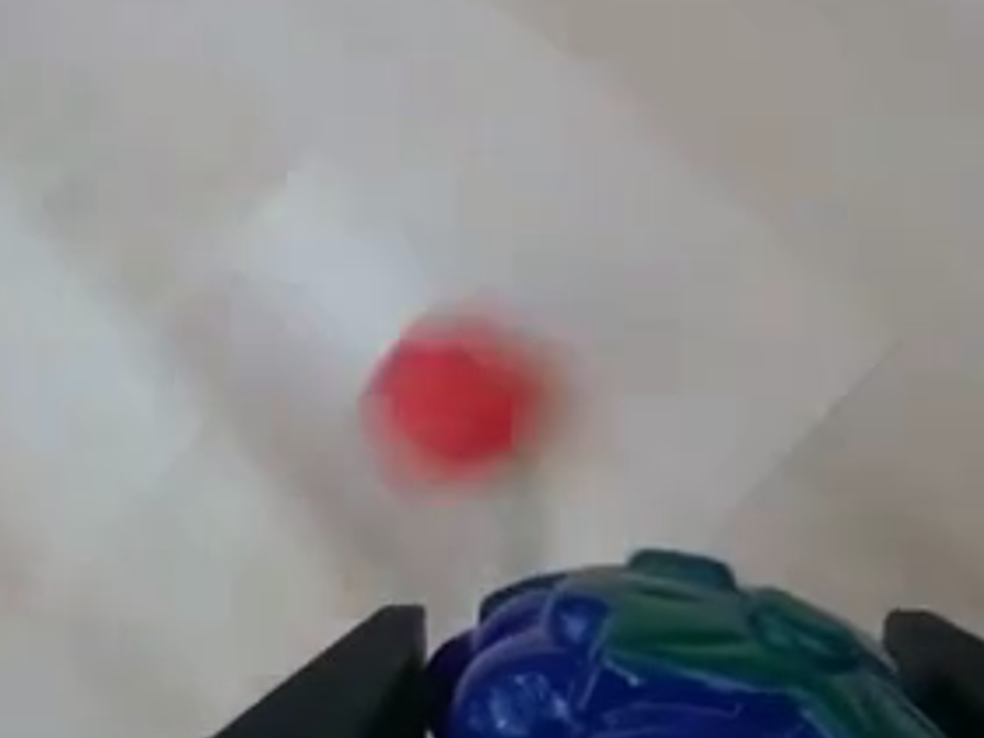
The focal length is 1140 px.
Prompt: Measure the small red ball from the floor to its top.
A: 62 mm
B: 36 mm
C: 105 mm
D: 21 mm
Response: D

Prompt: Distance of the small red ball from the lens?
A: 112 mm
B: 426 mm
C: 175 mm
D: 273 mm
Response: C

